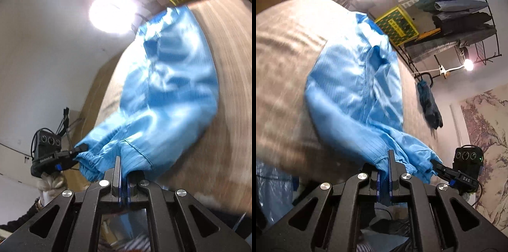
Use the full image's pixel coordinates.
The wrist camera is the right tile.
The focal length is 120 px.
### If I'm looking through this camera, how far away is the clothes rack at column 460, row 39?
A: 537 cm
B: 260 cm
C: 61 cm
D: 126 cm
C

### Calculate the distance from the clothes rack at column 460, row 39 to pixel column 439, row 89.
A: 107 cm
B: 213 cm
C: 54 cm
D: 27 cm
A

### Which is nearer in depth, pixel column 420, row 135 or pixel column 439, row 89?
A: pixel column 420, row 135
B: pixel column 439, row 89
A

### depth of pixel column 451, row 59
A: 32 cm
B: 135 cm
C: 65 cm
B

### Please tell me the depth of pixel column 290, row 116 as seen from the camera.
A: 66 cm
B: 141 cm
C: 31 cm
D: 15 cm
D

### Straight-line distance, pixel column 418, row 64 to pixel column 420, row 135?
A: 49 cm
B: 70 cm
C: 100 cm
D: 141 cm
D

